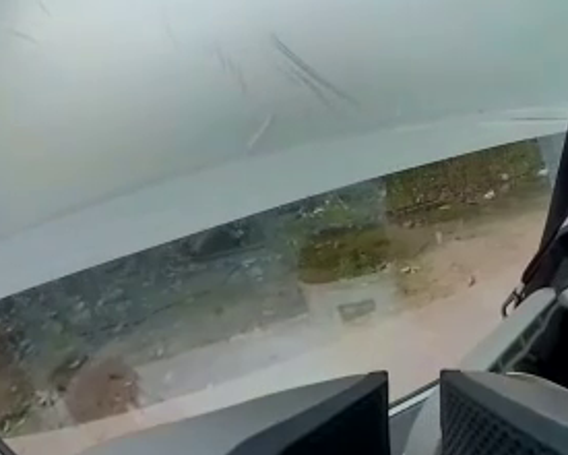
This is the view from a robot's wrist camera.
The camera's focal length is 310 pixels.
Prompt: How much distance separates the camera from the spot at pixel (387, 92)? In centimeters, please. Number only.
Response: 24.1

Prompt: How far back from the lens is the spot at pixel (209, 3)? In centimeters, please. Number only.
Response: 21.1

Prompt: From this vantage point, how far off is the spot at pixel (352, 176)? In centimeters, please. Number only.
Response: 26.4

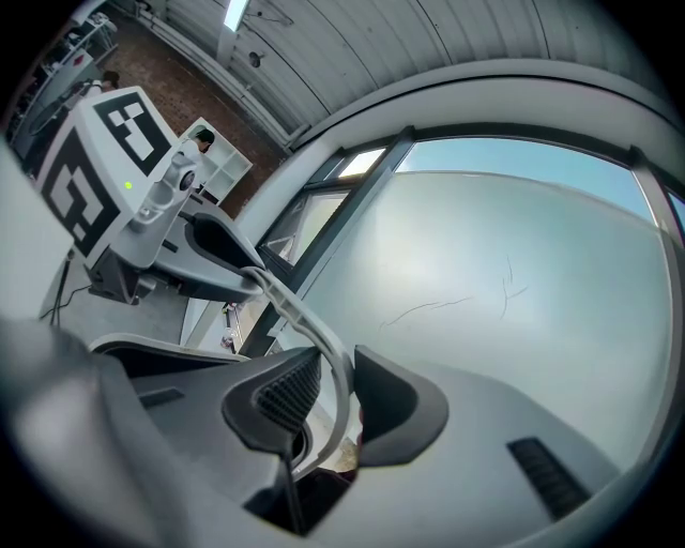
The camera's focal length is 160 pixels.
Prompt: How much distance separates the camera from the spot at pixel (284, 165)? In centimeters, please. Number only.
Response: 194.3

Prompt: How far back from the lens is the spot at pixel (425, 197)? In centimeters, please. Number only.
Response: 73.3

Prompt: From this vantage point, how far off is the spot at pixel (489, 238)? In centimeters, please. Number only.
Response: 46.2

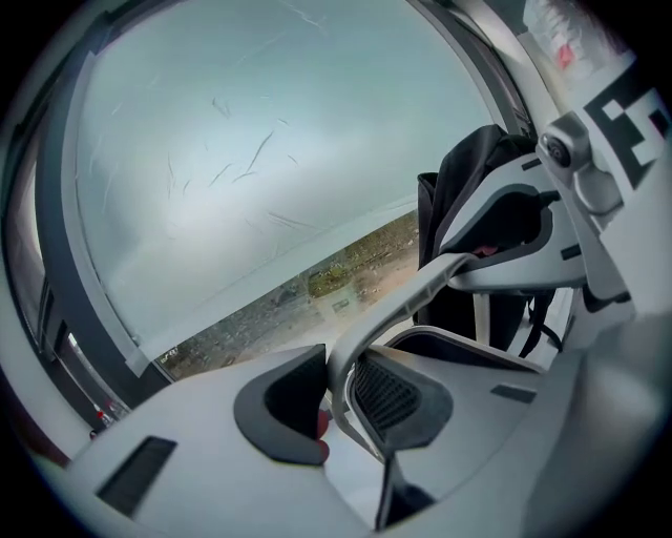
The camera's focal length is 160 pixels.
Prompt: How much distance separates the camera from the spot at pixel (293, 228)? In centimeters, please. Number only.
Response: 28.0

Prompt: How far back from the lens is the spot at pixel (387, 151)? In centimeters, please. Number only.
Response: 30.6

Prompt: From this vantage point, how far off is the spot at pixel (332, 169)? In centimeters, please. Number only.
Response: 27.8

